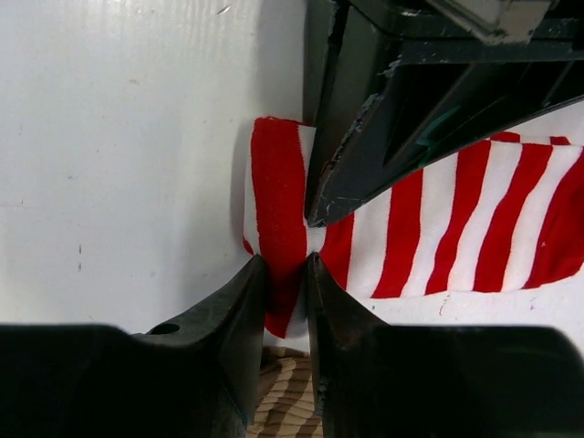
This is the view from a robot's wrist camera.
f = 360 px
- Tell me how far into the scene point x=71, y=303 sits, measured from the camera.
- The camera sees point x=71, y=303 at a depth of 14.8 cm.
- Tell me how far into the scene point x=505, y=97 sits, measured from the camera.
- The camera sees point x=505, y=97 at a depth of 11.1 cm.
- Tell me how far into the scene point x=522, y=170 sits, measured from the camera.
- The camera sees point x=522, y=170 at a depth of 17.7 cm.
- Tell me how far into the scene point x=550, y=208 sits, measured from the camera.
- The camera sees point x=550, y=208 at a depth of 19.2 cm.
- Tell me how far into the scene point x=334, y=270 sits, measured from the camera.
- The camera sees point x=334, y=270 at a depth of 16.7 cm.
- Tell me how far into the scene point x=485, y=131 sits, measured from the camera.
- The camera sees point x=485, y=131 at a depth of 11.3 cm.
